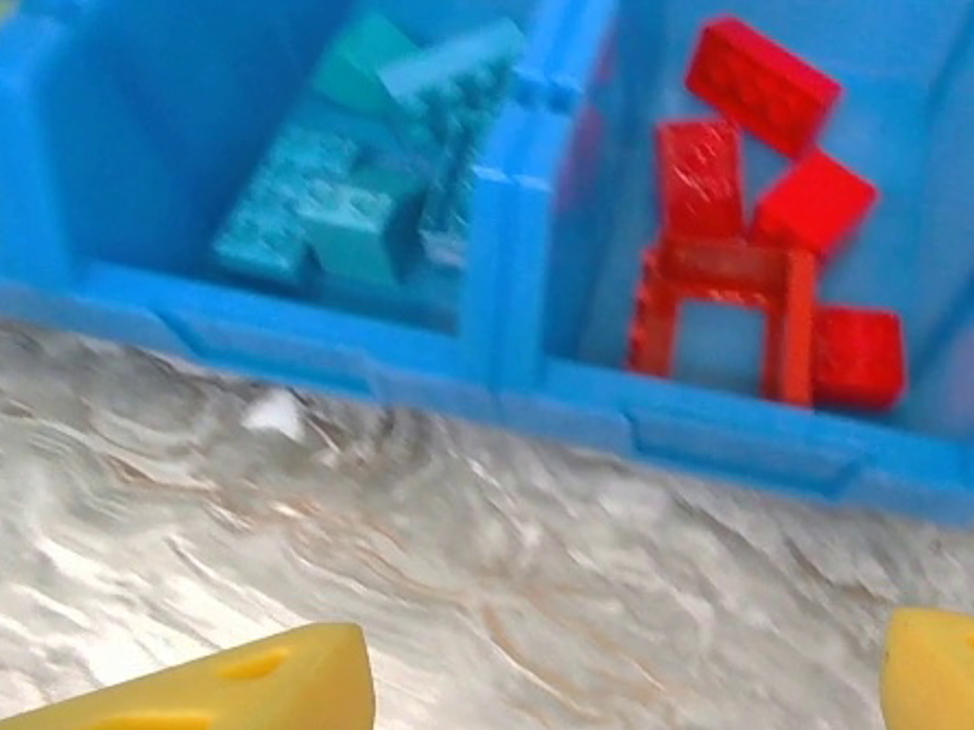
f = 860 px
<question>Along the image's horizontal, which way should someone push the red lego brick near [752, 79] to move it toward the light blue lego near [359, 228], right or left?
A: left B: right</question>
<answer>A: left</answer>
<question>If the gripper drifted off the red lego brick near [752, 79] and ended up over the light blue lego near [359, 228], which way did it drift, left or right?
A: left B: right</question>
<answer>A: left</answer>
